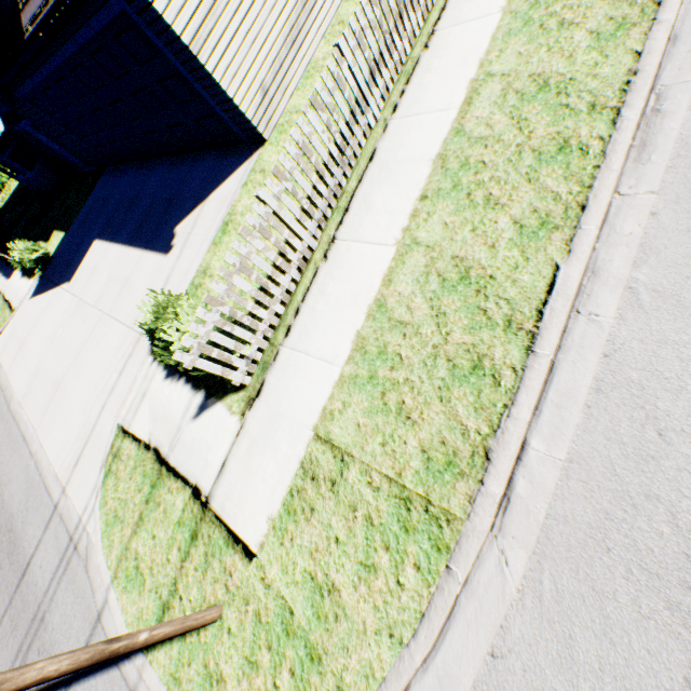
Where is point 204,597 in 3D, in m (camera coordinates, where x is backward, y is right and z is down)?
(-4.18, -1.70, 3.05)

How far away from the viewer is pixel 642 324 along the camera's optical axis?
9.84 feet

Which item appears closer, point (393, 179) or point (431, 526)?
point (431, 526)

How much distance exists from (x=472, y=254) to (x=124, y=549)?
6.42 m

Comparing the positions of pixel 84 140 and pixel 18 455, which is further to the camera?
pixel 84 140

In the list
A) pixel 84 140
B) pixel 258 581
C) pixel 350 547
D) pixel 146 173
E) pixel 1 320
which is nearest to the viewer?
pixel 350 547

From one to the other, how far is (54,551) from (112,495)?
1864 millimetres

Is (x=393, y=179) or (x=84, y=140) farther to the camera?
(x=84, y=140)

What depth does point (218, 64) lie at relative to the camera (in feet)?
21.1

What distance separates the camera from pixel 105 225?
37.0 ft

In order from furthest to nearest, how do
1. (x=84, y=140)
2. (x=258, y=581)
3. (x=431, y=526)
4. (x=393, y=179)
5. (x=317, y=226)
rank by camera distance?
(x=84, y=140), (x=317, y=226), (x=393, y=179), (x=258, y=581), (x=431, y=526)

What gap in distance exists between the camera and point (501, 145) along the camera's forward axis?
14.0 feet

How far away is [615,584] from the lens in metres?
2.53

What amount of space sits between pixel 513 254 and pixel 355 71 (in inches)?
150

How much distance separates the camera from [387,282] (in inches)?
175

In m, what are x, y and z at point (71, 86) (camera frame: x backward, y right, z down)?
(-9.08, -7.19, -6.79)

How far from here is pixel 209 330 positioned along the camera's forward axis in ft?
14.5

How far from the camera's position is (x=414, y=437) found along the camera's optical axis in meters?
3.55

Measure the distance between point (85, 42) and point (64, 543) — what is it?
986cm

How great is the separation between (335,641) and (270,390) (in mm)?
2839

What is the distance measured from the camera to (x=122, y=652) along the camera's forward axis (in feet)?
10.2

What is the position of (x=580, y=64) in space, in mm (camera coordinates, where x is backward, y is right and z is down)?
(-4098, 2785, -3336)

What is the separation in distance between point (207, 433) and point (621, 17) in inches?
294
